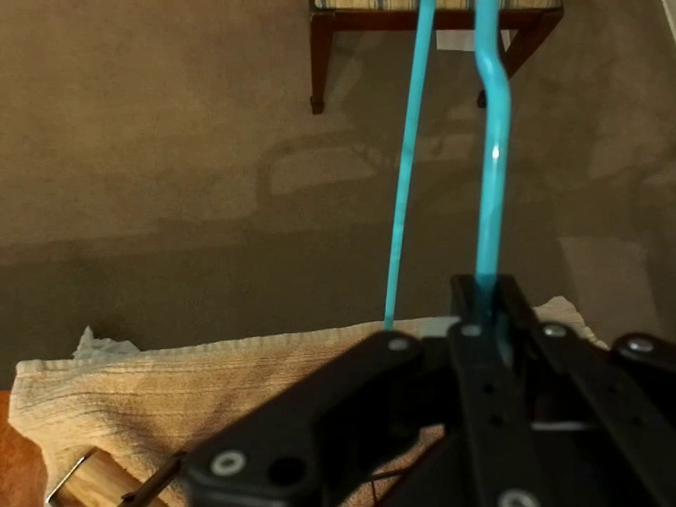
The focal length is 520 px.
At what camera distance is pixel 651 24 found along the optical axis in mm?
1523

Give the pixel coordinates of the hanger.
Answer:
(492, 177)

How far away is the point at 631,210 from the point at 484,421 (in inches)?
61.07

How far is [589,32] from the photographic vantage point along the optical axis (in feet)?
4.898

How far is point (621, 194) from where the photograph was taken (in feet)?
4.619

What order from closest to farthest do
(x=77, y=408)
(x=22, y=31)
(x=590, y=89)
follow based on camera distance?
(x=77, y=408) → (x=22, y=31) → (x=590, y=89)

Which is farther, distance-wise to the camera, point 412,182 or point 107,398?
point 412,182

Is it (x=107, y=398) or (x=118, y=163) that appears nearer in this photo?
(x=107, y=398)

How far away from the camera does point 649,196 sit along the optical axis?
141.5 centimetres

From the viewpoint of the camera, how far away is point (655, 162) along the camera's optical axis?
1.437m

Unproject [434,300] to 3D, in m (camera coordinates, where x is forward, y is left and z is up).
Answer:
(1.311, -0.250, -0.121)

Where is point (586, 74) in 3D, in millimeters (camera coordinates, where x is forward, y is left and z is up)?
(1467, -732, 528)

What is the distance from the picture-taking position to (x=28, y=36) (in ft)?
4.427

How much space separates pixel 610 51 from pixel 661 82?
18.7cm

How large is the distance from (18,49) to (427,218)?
108.9 cm

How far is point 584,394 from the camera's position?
0.300 feet

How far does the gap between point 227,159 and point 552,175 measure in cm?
87.9

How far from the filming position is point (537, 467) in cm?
7.3
